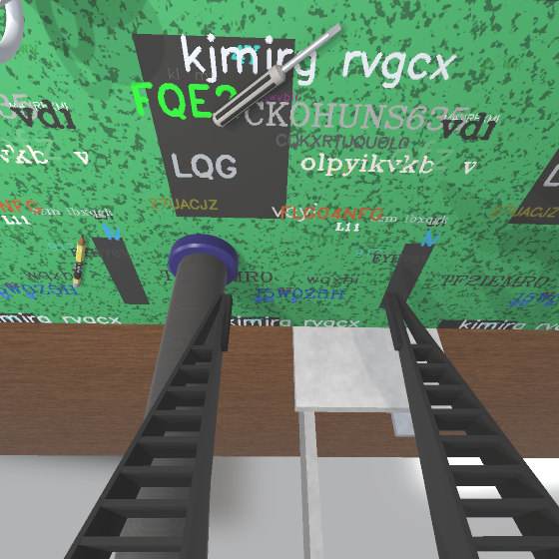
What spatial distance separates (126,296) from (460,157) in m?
0.478

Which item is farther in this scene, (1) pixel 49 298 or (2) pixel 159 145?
(1) pixel 49 298

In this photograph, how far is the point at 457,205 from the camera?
417mm

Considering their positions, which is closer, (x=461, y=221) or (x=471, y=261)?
(x=461, y=221)

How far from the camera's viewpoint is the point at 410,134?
35.1cm

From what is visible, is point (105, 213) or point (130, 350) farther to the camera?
point (130, 350)

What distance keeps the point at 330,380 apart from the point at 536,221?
91.3 centimetres

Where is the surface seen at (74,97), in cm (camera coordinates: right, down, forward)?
(-18.2, -16.2, 32.3)

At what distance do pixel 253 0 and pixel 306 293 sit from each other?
36.3 centimetres

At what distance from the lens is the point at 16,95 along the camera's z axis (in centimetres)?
32.2

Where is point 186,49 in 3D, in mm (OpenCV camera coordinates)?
(-75, -186, 294)

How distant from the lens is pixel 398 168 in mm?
379

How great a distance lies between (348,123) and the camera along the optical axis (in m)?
0.342

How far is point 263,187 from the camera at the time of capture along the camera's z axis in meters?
0.397

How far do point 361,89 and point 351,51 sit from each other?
0.106 ft

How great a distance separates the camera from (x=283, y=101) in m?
0.326

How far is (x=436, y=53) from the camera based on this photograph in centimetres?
29.7
